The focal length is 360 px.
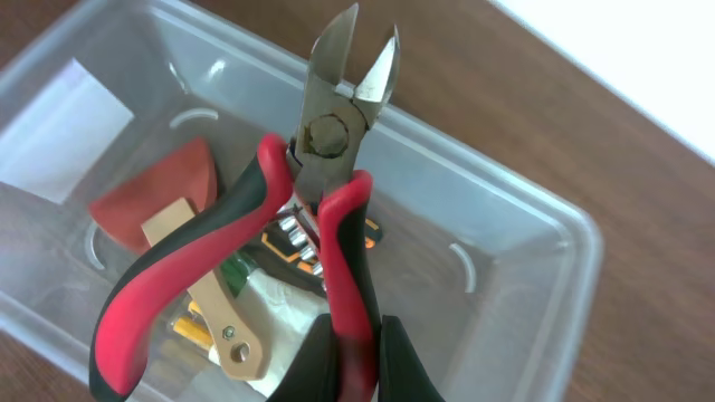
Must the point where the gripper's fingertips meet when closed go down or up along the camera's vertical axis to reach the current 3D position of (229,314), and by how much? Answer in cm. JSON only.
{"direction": "down", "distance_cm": 3.4}

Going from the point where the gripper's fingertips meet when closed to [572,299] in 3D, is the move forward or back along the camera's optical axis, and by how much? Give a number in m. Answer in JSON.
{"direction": "forward", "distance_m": 0.085}

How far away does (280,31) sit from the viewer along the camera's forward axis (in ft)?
1.090

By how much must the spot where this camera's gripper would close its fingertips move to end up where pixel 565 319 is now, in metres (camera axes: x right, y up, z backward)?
(0.105, -0.025, -0.083)

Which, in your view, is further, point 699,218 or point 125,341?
point 699,218

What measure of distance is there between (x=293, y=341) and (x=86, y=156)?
20.3cm

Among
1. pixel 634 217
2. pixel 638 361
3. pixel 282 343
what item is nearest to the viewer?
pixel 282 343

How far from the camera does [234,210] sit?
0.084 m

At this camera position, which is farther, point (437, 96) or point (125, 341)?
point (437, 96)

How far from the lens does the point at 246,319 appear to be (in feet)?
0.725

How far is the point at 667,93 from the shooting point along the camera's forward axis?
1.032 feet

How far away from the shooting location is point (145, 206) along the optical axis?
10.24 inches

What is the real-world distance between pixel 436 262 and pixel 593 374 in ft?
0.456

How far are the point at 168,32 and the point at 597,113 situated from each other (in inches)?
14.14

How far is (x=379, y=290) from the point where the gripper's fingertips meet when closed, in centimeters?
17.9

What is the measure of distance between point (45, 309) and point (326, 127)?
287mm

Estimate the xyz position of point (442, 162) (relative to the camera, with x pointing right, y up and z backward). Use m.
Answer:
(0.051, 0.021, -0.208)

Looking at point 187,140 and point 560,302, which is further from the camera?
point 187,140

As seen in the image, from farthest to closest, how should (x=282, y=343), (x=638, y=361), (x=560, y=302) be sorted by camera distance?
(x=638, y=361) → (x=282, y=343) → (x=560, y=302)

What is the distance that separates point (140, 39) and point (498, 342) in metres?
0.316

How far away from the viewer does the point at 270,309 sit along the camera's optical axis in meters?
0.227

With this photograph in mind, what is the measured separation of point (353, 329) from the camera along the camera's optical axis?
0.082m

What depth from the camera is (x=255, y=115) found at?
0.284m

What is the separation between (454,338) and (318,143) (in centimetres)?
23.1

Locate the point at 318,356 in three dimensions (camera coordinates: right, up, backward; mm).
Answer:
(-7, -30, -69)

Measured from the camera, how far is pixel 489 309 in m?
0.272

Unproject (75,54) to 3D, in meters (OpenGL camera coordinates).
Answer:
(-0.167, 0.087, -0.215)
